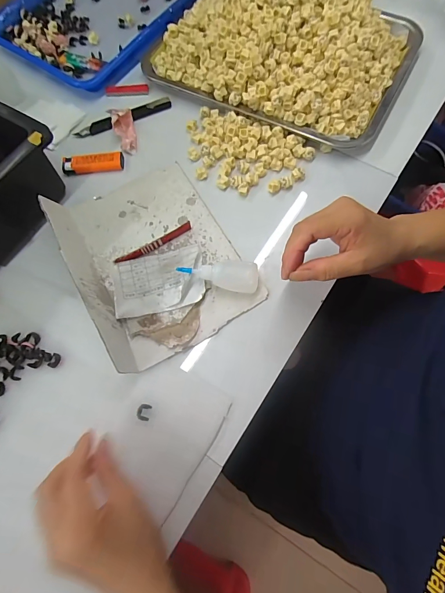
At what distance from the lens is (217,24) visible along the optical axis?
44.0 centimetres

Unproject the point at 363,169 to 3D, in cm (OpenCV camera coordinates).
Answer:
(18.4, -16.6, 42.3)

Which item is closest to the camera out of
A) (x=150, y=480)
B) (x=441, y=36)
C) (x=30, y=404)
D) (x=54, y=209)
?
(x=150, y=480)

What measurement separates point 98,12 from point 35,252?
450mm

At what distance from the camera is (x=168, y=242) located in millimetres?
398

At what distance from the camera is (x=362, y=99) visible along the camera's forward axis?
0.425m

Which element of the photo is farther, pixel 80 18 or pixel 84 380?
pixel 80 18

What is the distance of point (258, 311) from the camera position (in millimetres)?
364

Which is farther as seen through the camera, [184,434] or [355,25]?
[355,25]

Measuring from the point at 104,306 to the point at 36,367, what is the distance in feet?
0.327

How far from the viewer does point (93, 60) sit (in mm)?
491

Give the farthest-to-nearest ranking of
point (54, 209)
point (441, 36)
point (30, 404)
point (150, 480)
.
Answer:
point (441, 36), point (54, 209), point (30, 404), point (150, 480)

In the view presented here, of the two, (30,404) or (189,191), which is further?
(189,191)

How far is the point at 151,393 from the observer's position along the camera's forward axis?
338mm

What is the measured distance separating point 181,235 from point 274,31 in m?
0.294

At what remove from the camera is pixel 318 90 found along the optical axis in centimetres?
40.6

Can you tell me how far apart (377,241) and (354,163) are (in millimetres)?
195

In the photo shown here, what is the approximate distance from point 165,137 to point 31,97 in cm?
23.0

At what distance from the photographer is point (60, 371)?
0.353 m

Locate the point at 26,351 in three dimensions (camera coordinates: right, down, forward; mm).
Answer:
(-216, 61, 358)

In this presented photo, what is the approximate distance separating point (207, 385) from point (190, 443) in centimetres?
5.8

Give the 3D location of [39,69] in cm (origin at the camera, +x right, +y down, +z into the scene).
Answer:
(-27.9, -34.6, 49.3)

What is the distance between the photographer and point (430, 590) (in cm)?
18.1
